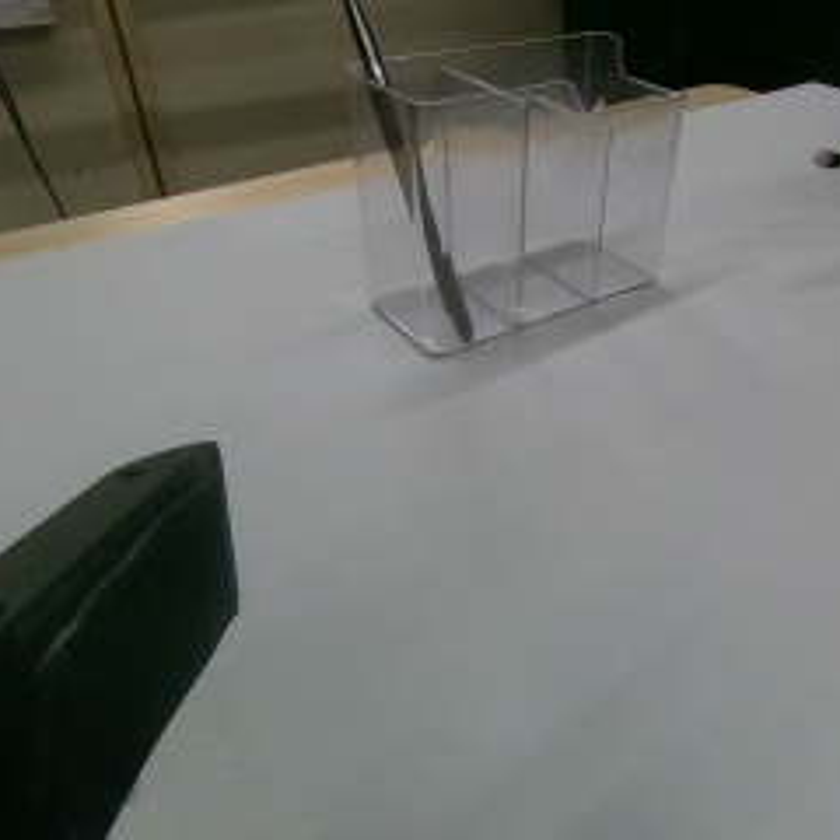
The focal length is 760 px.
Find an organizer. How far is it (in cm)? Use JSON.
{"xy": [533, 155], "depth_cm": 28.0}
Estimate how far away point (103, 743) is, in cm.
6.5
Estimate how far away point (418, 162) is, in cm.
25.7
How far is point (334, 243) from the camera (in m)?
0.392
